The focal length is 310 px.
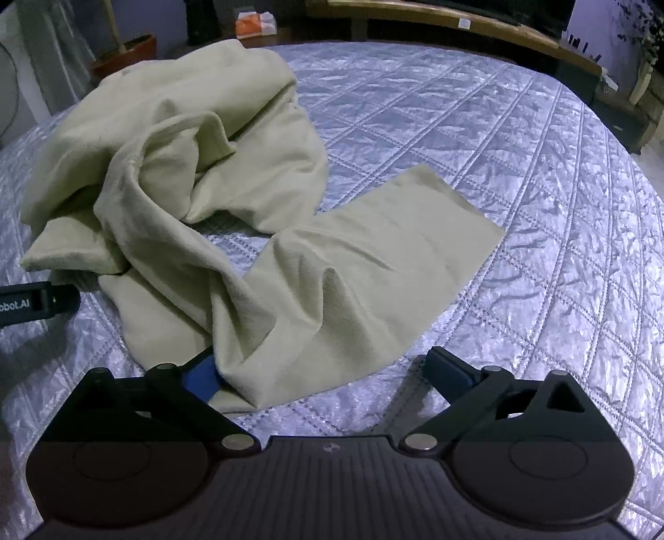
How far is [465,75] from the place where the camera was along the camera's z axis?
0.771ft

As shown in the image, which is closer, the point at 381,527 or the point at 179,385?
the point at 381,527

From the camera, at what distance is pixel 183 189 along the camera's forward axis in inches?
4.94

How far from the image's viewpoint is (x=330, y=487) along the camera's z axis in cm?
4.4

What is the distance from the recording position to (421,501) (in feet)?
0.129

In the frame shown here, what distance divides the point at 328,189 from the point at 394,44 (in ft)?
0.842

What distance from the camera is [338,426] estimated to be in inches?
4.04

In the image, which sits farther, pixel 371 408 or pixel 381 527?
pixel 371 408

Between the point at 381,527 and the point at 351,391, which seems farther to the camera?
the point at 351,391

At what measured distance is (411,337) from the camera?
117 mm

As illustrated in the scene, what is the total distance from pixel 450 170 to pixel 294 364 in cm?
13.6

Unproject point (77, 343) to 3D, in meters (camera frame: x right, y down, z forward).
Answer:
(-0.128, 0.030, 0.113)

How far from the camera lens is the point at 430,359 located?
0.107 meters

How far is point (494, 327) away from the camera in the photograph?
117mm

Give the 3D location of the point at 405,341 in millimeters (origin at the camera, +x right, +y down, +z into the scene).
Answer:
(27, 22, 116)

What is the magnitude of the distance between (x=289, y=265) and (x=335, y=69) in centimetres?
21.2

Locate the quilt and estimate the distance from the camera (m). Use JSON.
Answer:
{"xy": [518, 175], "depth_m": 0.164}

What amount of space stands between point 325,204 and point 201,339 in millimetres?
85
